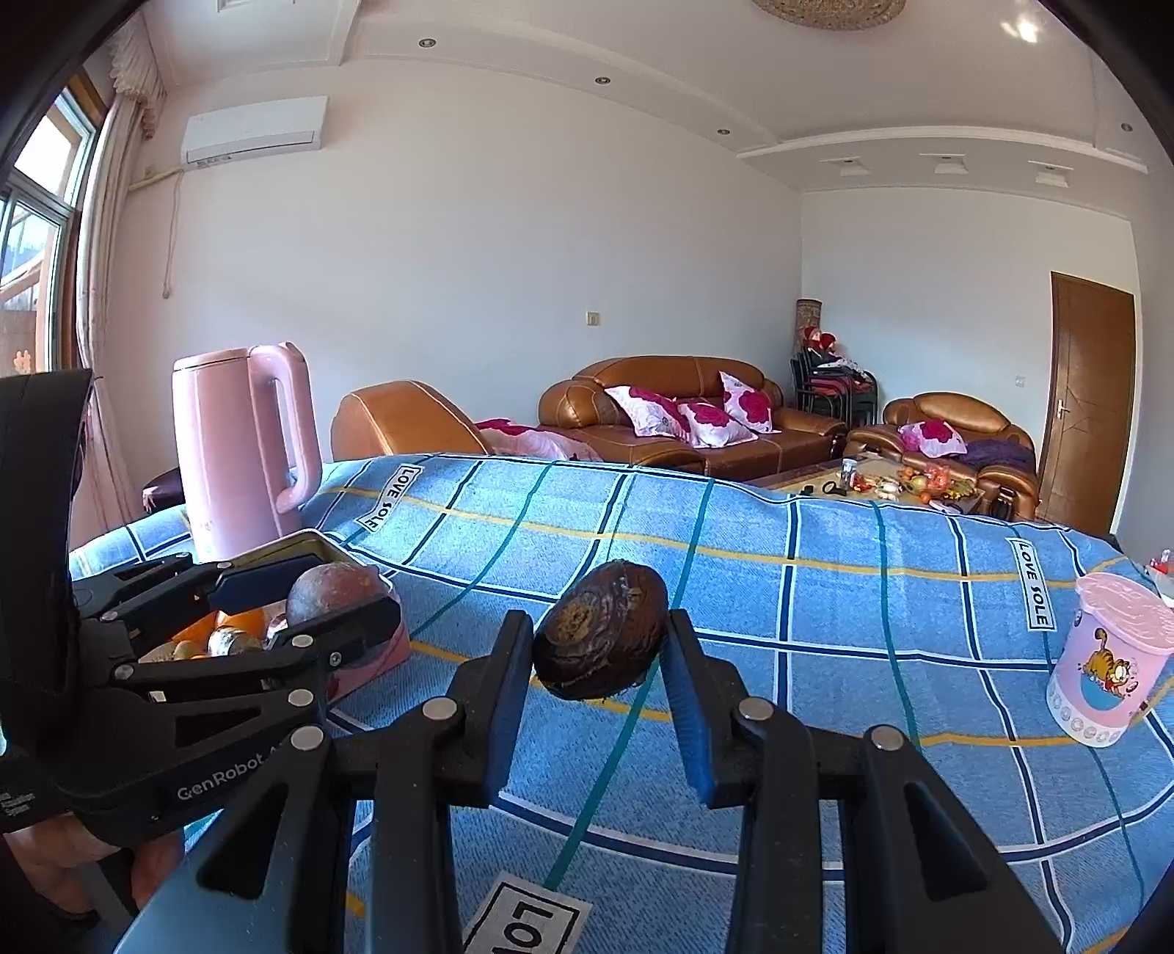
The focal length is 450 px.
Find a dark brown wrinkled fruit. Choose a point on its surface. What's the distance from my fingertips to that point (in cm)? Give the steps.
Where the fingertips would meet: pixel (596, 629), depth ≈ 12.9 cm
Dark brown wrinkled fruit: pixel (600, 630), depth ≈ 10.7 cm
Ahead = object depth − fingertip depth = 10.7 − 12.9 = -2.2 cm
Right of the fingertips ≈ 0.1 cm
Down from the fingertips ≈ -0.6 cm
Distance = √(ahead² + right² + down²) = √((-2.2)² + 0.1² + (-0.6)²) = 2.3 cm
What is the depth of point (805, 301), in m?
3.70
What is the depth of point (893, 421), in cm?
294.0
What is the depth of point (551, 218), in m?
2.30
